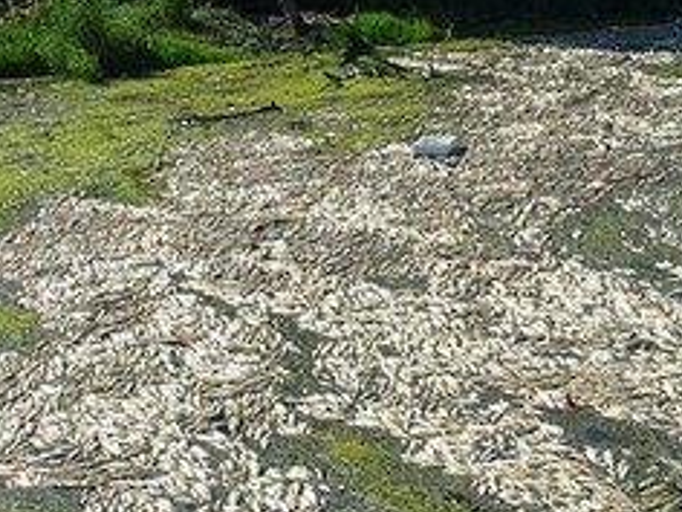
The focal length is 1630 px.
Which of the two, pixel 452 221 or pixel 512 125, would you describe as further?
pixel 512 125

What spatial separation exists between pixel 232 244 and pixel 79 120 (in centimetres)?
575

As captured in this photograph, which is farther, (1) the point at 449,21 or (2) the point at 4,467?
(1) the point at 449,21

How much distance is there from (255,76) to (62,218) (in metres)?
6.85

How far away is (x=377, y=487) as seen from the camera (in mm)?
7856

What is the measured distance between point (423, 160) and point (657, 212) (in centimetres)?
268

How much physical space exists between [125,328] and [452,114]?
6.89 m

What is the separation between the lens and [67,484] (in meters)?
8.10

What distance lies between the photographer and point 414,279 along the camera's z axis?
1095cm

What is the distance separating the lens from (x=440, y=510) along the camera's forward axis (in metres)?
7.55

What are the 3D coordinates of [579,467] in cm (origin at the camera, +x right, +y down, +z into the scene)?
(114, 101, 775)

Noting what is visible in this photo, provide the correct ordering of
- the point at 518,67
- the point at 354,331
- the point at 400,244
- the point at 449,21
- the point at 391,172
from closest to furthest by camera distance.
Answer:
1. the point at 354,331
2. the point at 400,244
3. the point at 391,172
4. the point at 518,67
5. the point at 449,21

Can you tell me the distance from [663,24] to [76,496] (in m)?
17.5

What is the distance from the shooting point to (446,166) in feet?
46.1

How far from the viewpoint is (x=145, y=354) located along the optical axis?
983 cm

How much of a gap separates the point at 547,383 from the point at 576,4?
17.4 meters

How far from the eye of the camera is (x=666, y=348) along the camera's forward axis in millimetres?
9197

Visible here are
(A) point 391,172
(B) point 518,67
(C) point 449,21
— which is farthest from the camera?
(C) point 449,21

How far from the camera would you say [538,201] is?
500 inches

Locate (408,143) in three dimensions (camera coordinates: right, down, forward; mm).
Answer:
(631, -1042, 15110)

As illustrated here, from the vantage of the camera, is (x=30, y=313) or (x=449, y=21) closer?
(x=30, y=313)

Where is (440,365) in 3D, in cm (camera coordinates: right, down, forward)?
(57, 62, 930)

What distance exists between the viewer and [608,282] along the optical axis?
10.5 m
